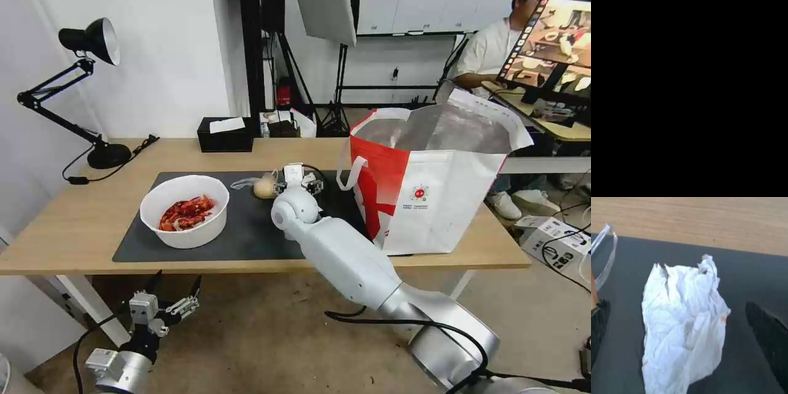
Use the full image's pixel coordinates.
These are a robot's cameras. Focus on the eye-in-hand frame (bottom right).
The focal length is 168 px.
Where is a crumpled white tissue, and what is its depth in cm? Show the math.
Location: (681, 330)
Endpoints: (645, 333), (725, 333)
Apparent size = 725 - 645 = 80 px
Physical size ~ 7.6 cm
Distance from the camera = focal length * physical size / apparent size = 168 * 7.6 / 80 = 16.0 cm
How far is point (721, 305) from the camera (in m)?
0.179
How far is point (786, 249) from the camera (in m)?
0.291
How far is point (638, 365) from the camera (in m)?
0.151
